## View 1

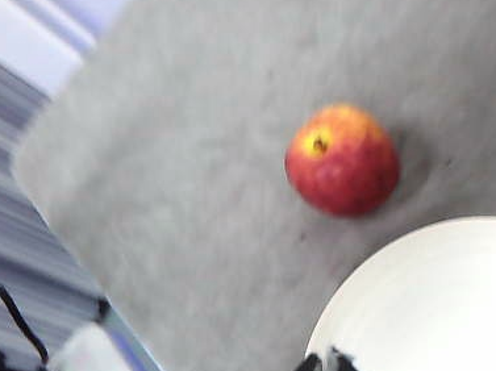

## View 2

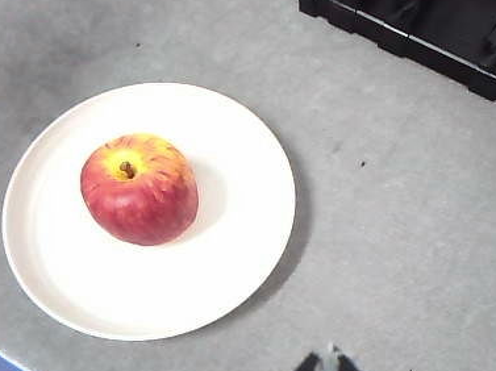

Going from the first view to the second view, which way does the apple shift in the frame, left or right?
left
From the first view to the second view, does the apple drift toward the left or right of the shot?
left
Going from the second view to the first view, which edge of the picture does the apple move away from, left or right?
left
